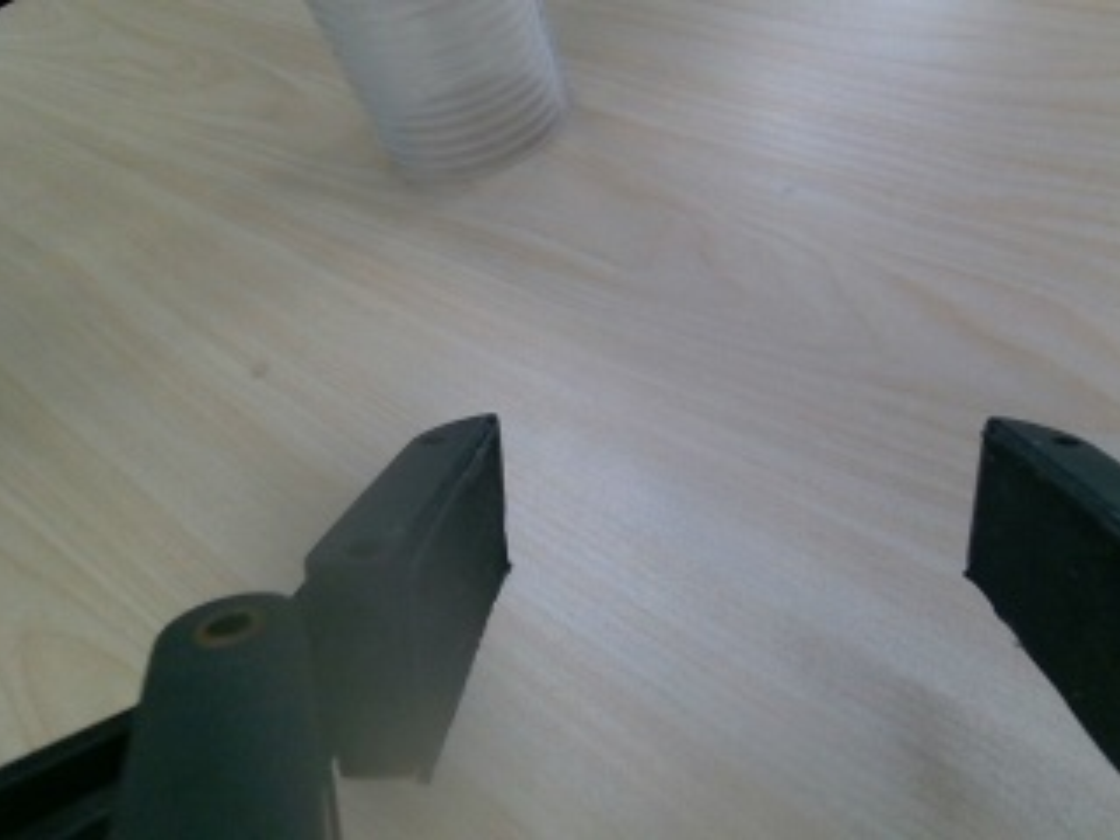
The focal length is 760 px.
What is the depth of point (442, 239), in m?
0.237
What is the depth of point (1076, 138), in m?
0.217
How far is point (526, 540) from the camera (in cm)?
16.8
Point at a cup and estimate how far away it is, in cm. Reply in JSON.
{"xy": [446, 61], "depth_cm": 22.5}
